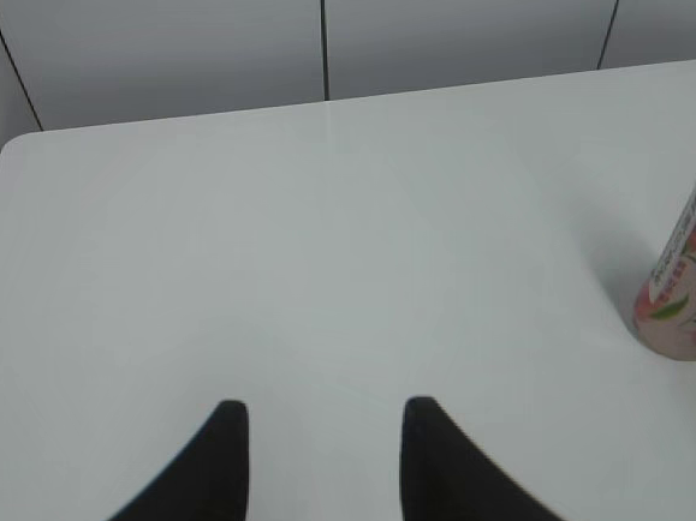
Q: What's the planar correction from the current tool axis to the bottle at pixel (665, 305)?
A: 0.244 metres right and 0.099 metres down
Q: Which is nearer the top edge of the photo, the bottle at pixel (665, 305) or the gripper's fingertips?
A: the bottle at pixel (665, 305)
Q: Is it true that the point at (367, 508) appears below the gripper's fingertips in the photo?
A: yes
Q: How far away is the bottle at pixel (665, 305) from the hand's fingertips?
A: 0.387 metres
